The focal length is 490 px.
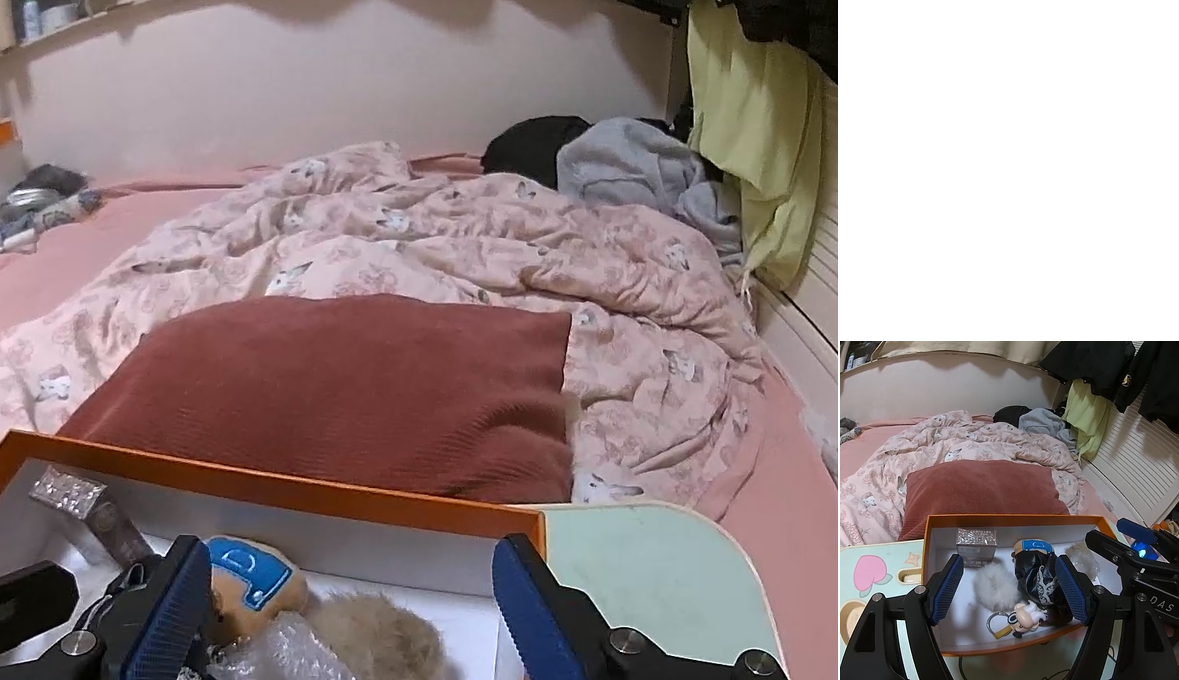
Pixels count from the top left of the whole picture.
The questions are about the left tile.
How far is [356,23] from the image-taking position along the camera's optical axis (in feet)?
3.31

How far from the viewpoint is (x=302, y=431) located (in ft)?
0.88

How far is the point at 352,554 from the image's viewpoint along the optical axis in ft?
0.60

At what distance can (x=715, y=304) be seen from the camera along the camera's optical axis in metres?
0.67

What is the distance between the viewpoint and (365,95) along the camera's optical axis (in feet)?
3.66

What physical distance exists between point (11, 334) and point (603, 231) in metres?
0.98

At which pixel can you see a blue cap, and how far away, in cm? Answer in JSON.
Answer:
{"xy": [256, 578], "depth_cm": 16.5}

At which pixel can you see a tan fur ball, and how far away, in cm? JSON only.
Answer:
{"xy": [400, 662], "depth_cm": 14.1}

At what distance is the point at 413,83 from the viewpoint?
1095 millimetres

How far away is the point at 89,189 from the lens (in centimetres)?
114.0

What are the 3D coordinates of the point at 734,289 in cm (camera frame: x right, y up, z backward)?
(55.9, 11.0, -74.3)

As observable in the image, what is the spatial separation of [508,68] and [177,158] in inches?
34.94

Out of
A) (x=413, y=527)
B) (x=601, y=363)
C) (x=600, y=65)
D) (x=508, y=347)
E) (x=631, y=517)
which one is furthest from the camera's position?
(x=600, y=65)

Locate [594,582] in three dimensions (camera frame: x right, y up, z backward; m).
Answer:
(0.087, -0.111, -0.206)

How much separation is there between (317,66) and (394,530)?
46.86 inches

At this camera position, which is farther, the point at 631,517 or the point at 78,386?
the point at 78,386

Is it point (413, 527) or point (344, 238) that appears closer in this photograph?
point (413, 527)

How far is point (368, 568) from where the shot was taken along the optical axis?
18.6 centimetres

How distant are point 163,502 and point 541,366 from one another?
26.4 cm
